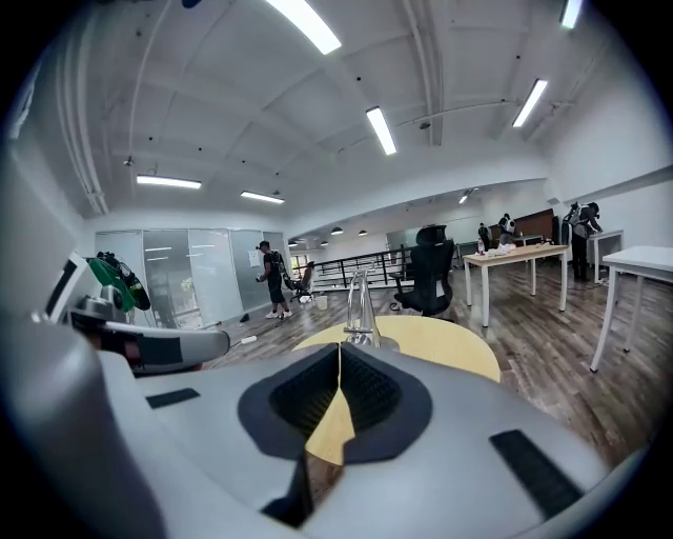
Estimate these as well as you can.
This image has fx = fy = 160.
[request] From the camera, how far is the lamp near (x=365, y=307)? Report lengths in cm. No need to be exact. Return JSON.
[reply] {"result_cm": 40}
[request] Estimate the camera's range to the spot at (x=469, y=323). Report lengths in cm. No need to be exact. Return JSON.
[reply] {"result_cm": 150}
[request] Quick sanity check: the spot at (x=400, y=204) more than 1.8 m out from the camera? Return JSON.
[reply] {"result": true}
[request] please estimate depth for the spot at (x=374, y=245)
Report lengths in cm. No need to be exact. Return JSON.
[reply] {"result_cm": 575}
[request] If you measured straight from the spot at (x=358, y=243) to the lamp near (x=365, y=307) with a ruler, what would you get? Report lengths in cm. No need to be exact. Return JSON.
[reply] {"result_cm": 576}
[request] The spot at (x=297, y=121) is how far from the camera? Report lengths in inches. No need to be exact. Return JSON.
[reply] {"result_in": 92}
